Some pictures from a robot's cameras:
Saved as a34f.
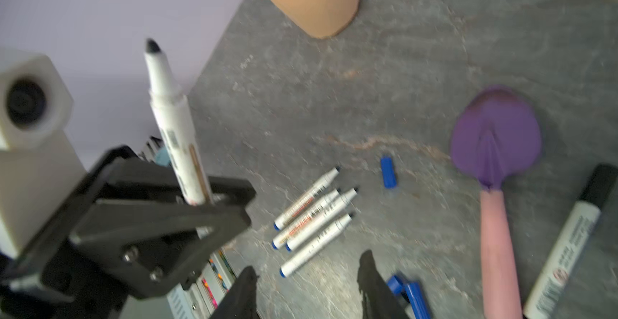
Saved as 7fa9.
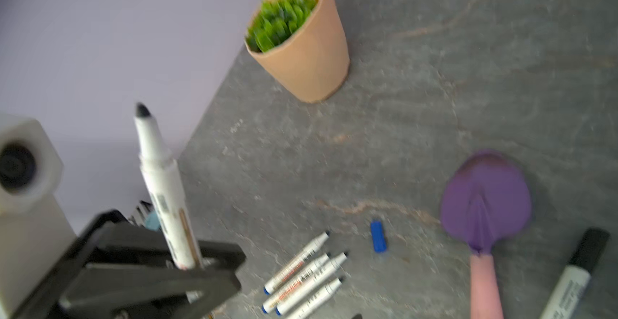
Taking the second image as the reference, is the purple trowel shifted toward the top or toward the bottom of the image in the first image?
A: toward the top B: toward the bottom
A
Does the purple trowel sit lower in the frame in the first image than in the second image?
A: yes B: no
B
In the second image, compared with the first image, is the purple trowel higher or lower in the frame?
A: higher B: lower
B
